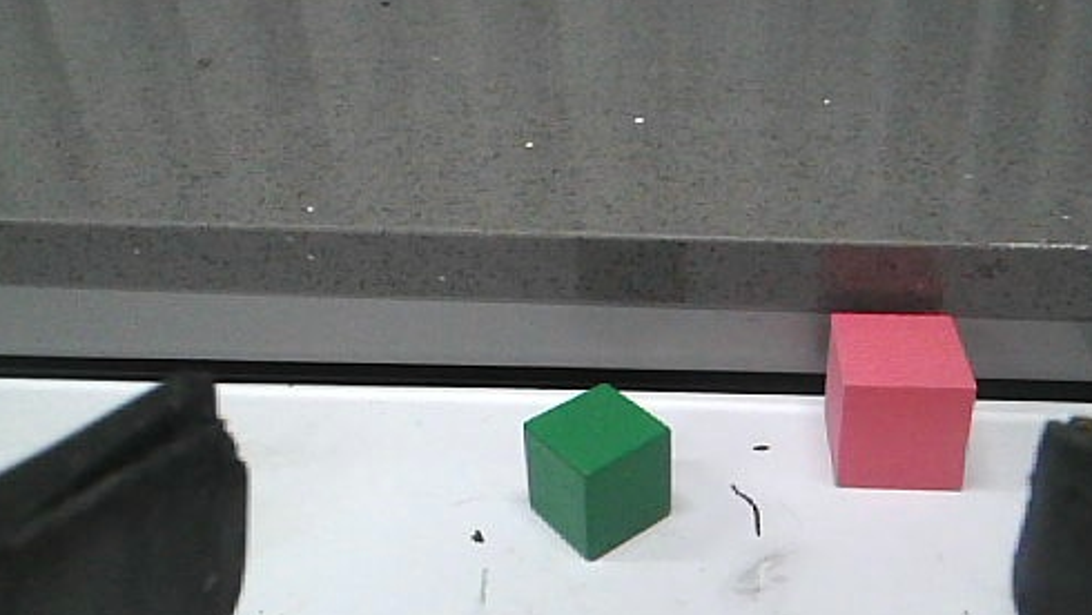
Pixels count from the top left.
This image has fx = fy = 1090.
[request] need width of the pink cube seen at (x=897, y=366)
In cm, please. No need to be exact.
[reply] approx. 7 cm
